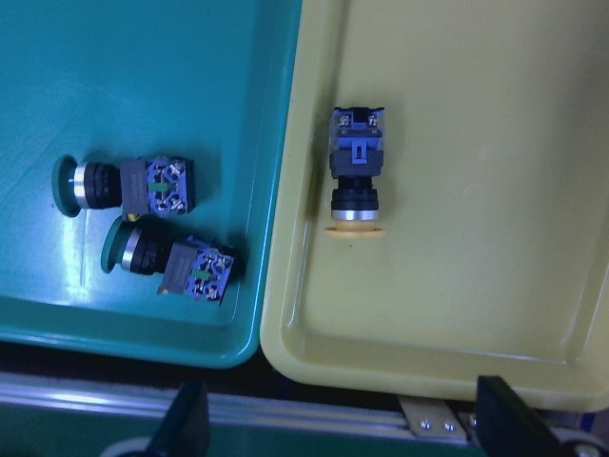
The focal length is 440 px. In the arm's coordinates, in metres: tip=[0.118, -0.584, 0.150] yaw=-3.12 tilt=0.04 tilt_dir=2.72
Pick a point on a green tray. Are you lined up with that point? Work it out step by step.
Green tray: pixel (112, 81)
Where the gripper would land: (315, 284)
Gap right in the picture ≈ -0.124 m
Gap up in the picture ≈ 0.136 m
Picture right, in the arm's axes = (cos(yaw), sin(yaw)) = (cos(-3.12), sin(-3.12)) = (-1.000, -0.022)
Picture up, in the arm's axes = (-sin(yaw), cos(yaw)) = (0.022, -1.000)
Move = gap right * picture right + gap up * picture up = -0.124 * (-1.000, -0.022) + 0.136 * (0.022, -1.000) = (0.127, -0.133) m
New position = tip + move = (0.118, -0.584) + (0.127, -0.133) = (0.245, -0.717) m
Distance to move = sqrt(0.127^2 + (-0.133)^2) = 0.184 m
Lined up (within 0.02 m)? 0.184 >= 0.02, so no
